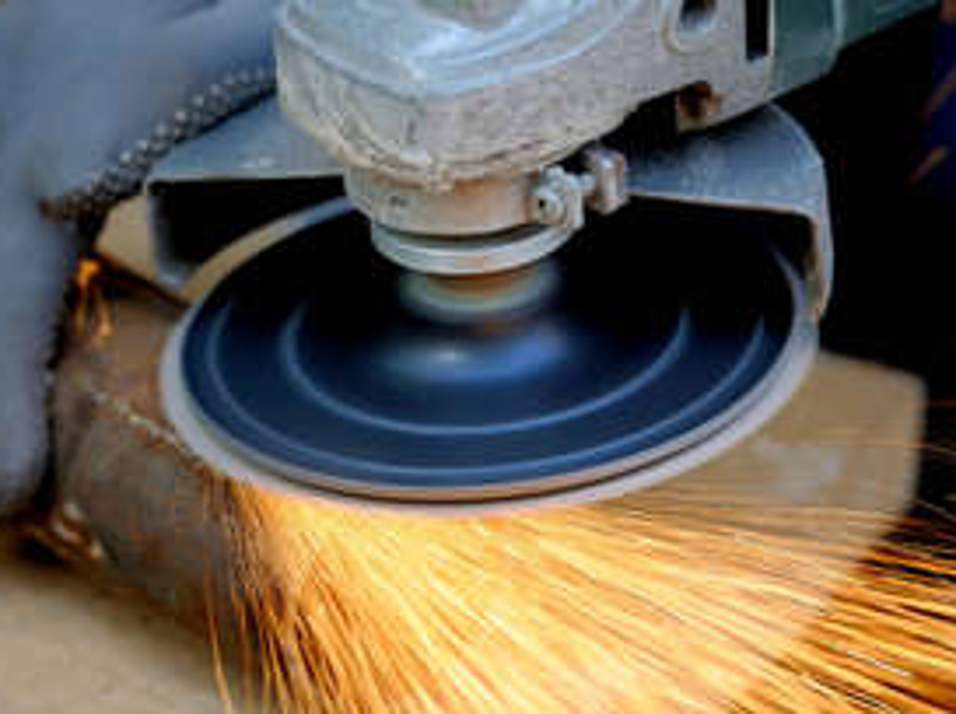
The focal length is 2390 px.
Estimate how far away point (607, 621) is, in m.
0.447
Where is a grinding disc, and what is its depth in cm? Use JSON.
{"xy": [492, 386], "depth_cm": 44.6}
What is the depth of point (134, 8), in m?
0.526
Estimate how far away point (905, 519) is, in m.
0.473
